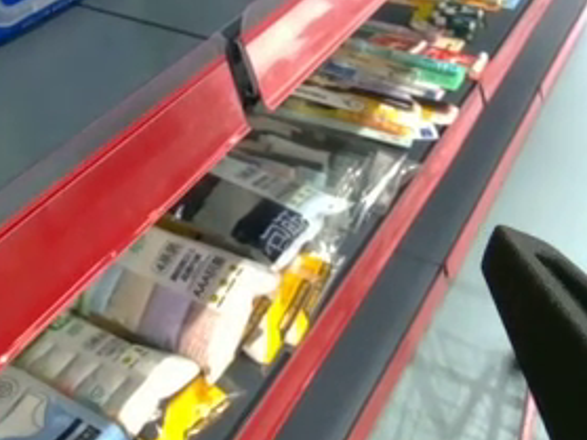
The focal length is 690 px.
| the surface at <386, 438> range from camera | 124.7 cm. |
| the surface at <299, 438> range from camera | 107.2 cm. |
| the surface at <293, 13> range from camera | 38.9 cm. |
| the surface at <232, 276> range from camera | 70.6 cm. |
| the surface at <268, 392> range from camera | 70.2 cm. |
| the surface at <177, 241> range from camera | 74.7 cm. |
